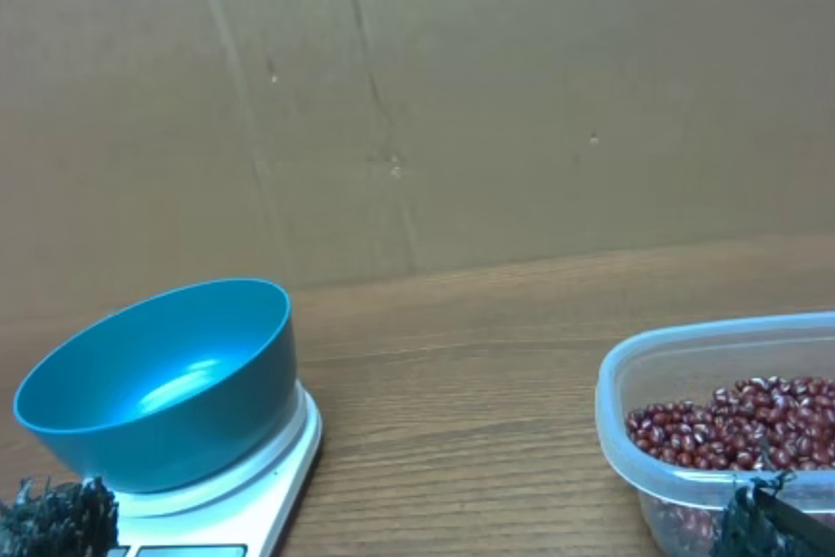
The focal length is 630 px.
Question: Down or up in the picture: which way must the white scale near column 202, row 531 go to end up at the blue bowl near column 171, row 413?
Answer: Up

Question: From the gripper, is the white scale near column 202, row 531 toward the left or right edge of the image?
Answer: Left

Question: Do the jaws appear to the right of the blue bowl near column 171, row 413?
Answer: Yes

